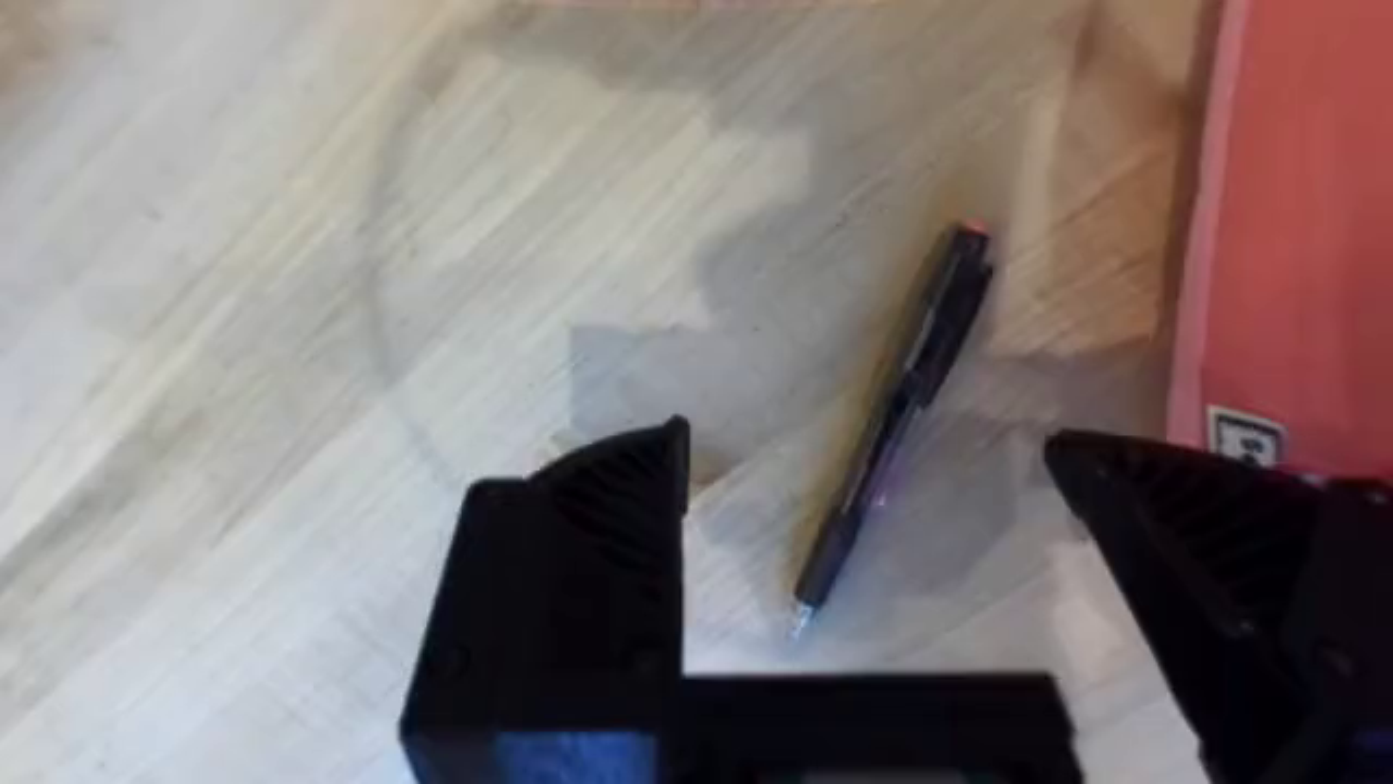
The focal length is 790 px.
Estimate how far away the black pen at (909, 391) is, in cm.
24.3
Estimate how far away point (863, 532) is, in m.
0.261
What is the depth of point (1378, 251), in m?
0.181
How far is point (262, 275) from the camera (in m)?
0.250
